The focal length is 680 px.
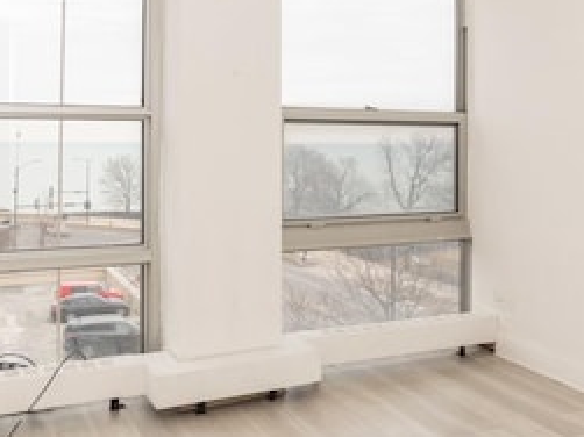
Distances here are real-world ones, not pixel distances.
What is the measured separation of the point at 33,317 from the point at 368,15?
2.59 meters

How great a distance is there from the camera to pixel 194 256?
136 inches

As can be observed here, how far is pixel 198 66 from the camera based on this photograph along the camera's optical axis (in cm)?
334

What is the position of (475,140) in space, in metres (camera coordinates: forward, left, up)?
(4.40, -1.23, 0.53)

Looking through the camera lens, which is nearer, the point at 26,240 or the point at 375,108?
the point at 26,240

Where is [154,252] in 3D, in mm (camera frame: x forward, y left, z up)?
(3712, 724, -159)

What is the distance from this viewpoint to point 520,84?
13.1 ft

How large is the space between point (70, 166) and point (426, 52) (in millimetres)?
2357

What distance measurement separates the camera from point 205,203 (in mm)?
3450

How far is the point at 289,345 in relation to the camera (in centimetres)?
374

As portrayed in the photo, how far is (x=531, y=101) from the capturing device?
3.93m

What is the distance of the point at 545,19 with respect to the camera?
377 cm

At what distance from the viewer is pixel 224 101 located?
3.42 meters

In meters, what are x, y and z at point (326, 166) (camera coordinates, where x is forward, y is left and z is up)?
(4.15, -0.22, 0.34)

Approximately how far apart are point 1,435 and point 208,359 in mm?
952

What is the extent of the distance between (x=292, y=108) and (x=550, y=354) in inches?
80.4

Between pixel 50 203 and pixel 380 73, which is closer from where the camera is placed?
pixel 50 203

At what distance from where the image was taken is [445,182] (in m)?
4.52

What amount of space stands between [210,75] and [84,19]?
769mm

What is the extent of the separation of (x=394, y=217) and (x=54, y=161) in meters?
2.04

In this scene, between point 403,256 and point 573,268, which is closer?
point 573,268
